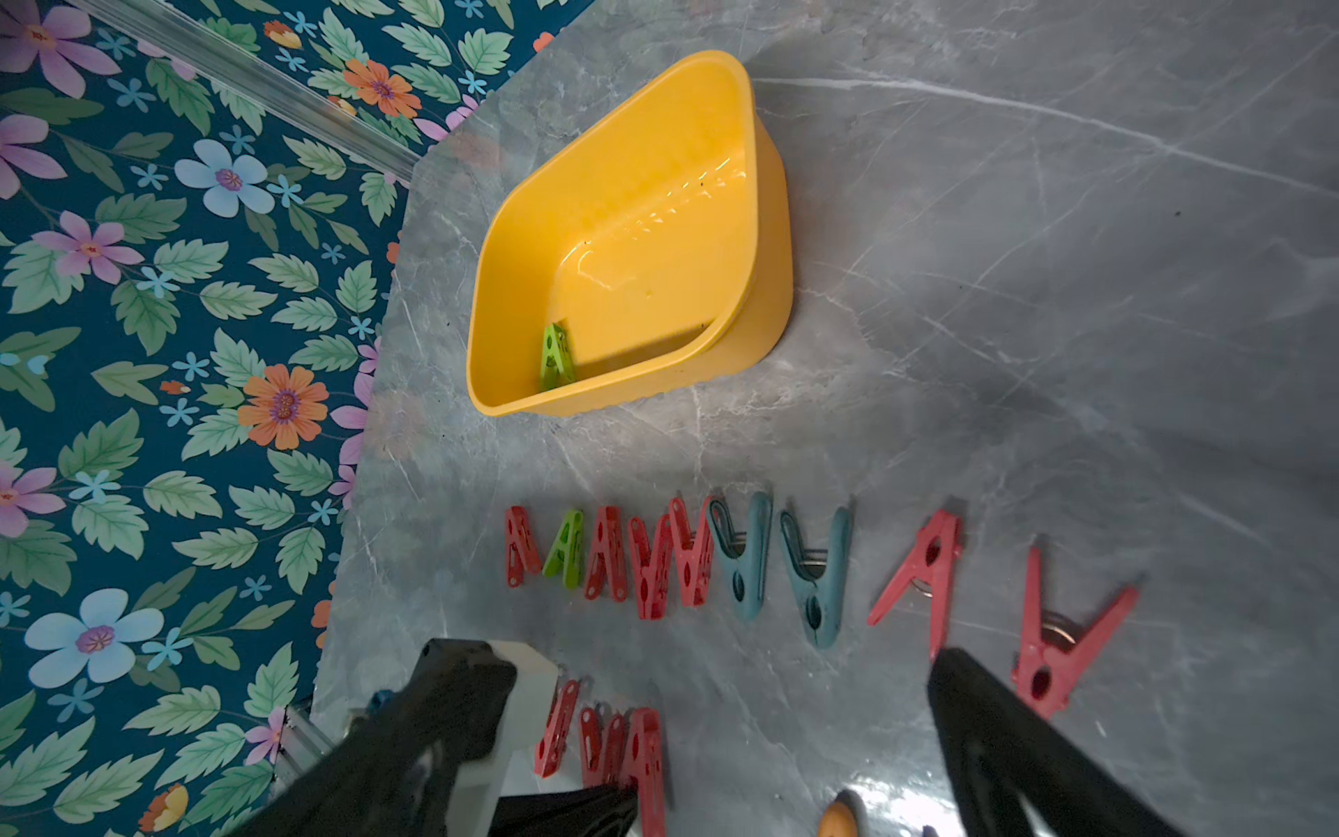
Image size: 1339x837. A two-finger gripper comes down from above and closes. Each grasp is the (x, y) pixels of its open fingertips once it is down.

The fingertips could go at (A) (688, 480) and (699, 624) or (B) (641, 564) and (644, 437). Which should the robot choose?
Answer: A

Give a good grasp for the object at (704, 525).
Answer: [[697, 488], [707, 620]]

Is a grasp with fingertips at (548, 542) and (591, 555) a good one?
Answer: Yes

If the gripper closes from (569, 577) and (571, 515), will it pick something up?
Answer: No

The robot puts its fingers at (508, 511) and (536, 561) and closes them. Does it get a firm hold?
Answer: No

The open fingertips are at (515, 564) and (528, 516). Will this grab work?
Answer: No

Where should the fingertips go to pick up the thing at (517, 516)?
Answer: [[502, 551], [542, 519]]

